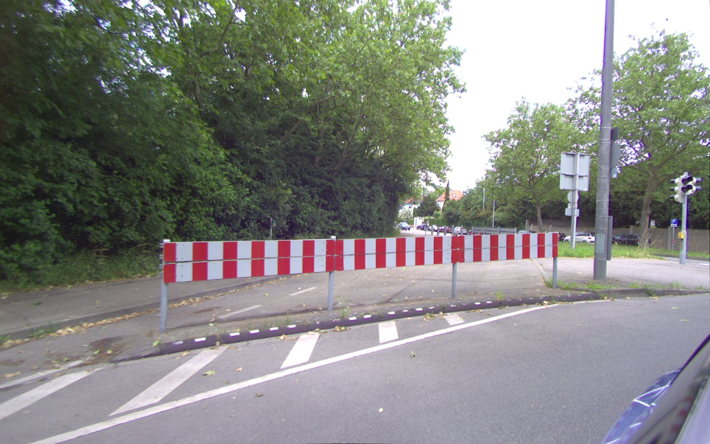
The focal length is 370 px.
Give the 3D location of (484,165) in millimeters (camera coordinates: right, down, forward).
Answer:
(14604, -5458, 39987)

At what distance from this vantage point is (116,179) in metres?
8.10

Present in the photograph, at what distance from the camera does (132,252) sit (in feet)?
30.1

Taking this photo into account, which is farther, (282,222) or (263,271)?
(282,222)

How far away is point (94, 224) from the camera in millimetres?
8126

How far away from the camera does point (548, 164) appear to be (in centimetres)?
3212

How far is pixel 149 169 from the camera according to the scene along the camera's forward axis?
8499 millimetres

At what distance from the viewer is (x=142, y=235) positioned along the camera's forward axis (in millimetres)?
9116

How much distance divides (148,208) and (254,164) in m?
5.39

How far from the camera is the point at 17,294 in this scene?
605cm

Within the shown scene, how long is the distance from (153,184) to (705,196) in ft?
146

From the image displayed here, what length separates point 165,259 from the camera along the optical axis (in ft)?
16.0

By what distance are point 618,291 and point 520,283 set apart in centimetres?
179

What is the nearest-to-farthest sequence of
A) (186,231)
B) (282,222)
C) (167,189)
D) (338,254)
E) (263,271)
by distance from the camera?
(263,271) → (338,254) → (167,189) → (186,231) → (282,222)

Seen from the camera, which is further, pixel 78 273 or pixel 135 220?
pixel 135 220

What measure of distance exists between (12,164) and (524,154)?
35.2m

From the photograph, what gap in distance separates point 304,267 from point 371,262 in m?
1.19

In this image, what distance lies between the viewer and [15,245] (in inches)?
258

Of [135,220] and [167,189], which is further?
[167,189]

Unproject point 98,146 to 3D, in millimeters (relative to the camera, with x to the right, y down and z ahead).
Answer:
(-6067, -1641, 8835)

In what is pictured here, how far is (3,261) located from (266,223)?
8651mm

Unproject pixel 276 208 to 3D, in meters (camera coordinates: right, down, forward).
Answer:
(-2.89, -0.36, 14.35)

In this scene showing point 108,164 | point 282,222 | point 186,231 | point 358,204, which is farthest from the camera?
point 358,204
